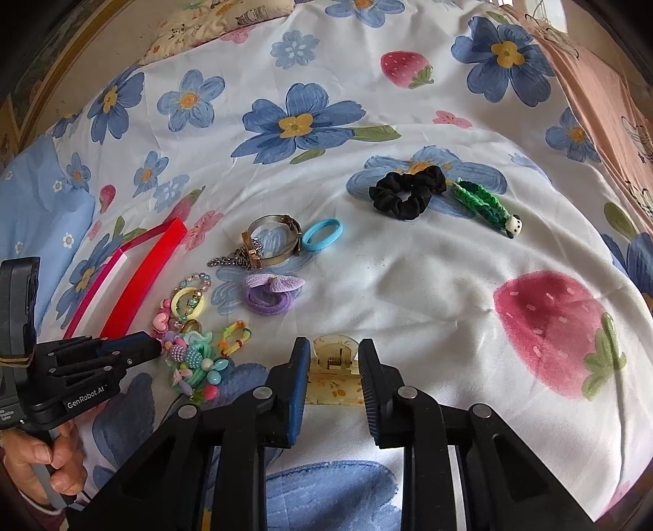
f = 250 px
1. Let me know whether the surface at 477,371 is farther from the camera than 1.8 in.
Yep.
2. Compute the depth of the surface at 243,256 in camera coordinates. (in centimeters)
24.9
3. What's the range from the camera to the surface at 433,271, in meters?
0.177
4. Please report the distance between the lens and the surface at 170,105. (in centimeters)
41.5
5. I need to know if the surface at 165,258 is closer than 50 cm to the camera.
Yep.
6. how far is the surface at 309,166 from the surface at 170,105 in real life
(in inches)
18.3
